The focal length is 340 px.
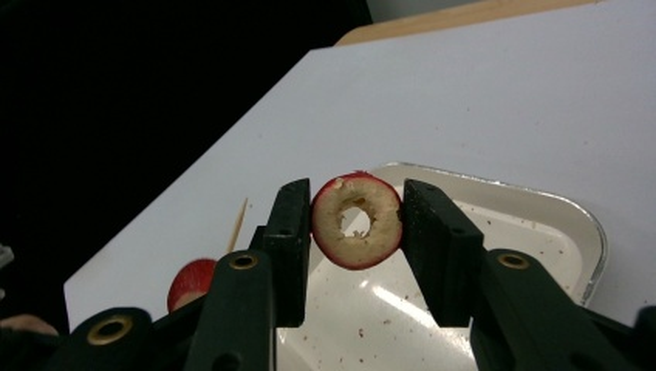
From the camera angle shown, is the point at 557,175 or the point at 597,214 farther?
the point at 557,175

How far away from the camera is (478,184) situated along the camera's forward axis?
192 millimetres

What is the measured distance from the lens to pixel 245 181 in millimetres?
381

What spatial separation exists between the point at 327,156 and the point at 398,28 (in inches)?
11.16

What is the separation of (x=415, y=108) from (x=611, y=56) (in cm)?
13.9

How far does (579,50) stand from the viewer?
24.7cm

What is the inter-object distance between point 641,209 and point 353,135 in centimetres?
22.0

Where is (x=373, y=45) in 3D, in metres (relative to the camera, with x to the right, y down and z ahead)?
(0.063, -0.190, 0.456)

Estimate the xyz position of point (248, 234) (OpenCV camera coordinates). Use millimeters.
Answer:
(-72, 45, 308)

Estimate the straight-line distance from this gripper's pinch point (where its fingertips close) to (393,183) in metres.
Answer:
0.138

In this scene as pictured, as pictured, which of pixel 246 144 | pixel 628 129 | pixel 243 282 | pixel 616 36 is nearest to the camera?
pixel 243 282

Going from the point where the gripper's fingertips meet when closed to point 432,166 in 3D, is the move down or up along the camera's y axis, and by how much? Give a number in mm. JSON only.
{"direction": "up", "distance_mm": 20}

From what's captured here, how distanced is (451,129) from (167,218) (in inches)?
13.74

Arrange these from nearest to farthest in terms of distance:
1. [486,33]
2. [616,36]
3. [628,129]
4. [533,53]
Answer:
[628,129] → [616,36] → [533,53] → [486,33]

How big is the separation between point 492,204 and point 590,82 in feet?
0.383

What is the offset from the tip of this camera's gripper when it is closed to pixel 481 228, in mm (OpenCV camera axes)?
(78, 17, 75)

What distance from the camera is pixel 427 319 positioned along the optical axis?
169 millimetres

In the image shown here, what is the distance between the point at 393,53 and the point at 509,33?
0.134 meters

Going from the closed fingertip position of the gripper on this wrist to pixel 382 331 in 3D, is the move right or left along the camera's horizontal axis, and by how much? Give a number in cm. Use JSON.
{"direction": "right", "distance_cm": 2.0}

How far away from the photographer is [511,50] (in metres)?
0.290

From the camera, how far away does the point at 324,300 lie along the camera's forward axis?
210 mm

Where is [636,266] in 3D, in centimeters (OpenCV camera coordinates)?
(13.2, 3.5, 14.2)

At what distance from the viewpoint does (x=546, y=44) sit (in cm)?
27.1

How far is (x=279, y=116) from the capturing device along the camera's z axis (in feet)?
1.510

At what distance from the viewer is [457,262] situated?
0.068 m

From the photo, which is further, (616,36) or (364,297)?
(616,36)

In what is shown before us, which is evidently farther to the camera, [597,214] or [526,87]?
[526,87]
